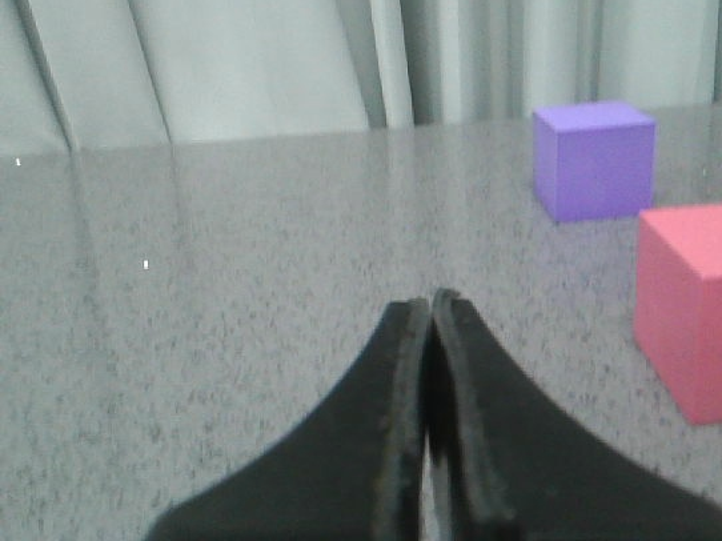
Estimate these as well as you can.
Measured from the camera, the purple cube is 0.398 m away.
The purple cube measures 0.076 m across.
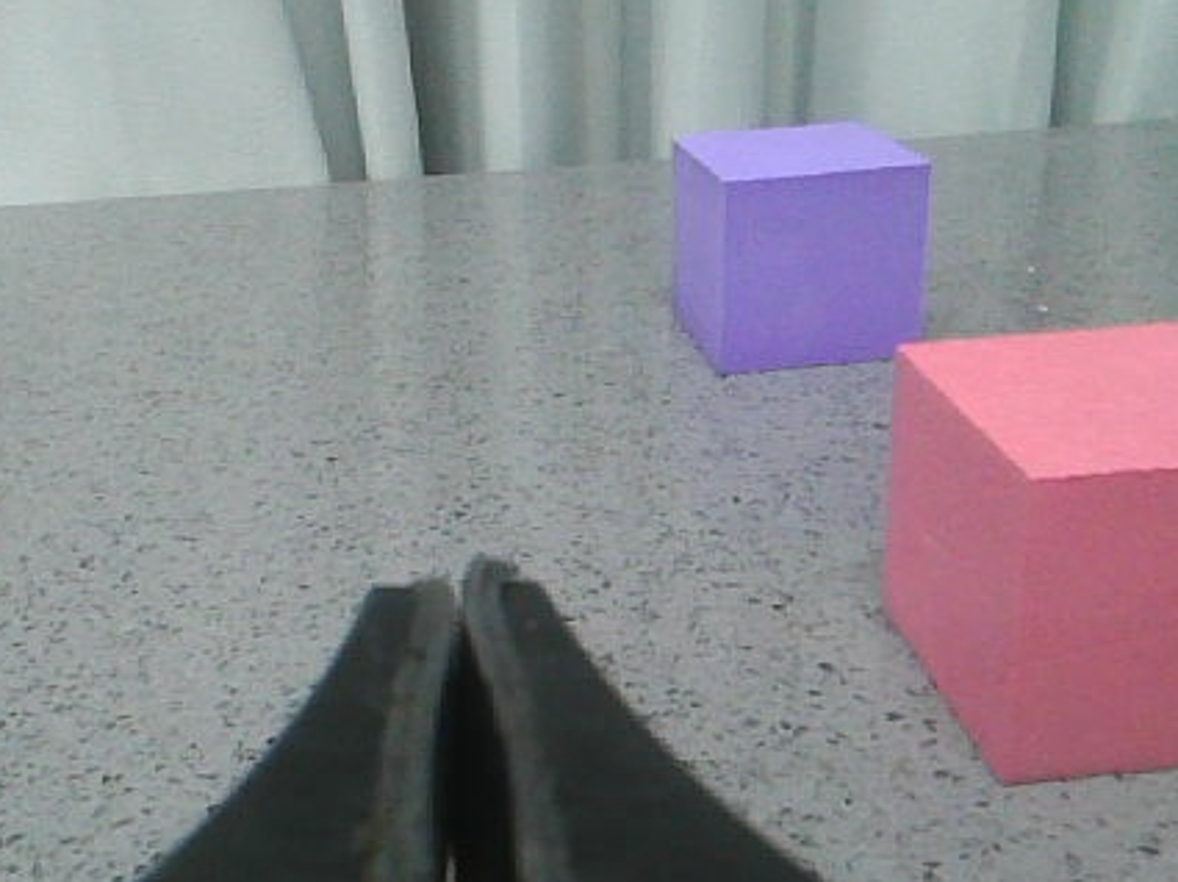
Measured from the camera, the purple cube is 0.389 m away.
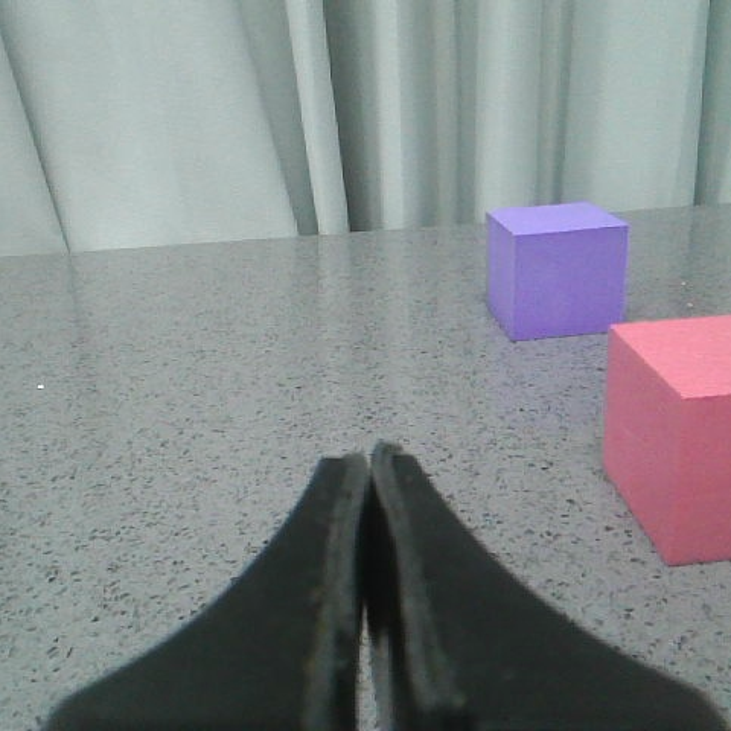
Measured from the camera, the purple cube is 0.389 m away.
